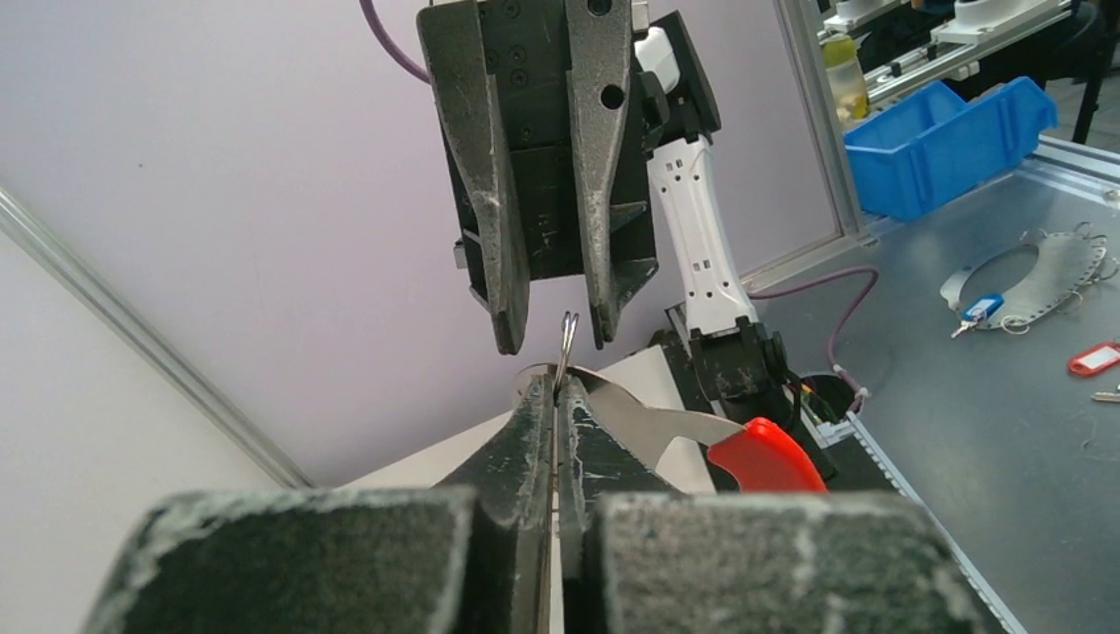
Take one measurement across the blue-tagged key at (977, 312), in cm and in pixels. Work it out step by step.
Actual span ~ 7.0 cm
Endpoints: (951, 335), (999, 294)
Apparent span = sqrt((999 - 951)**2 + (335 - 294)**2) = 63 px
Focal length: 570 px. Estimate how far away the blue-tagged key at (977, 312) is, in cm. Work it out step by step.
Distance = focal length * actual span / apparent span = 570 * 7.0 / 63 = 63.3 cm
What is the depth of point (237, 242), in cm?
81.7
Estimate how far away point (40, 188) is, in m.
0.76
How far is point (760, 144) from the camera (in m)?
0.79
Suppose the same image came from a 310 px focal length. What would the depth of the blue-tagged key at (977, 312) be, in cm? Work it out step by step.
Distance = focal length * actual span / apparent span = 310 * 7.0 / 63 = 34.4 cm
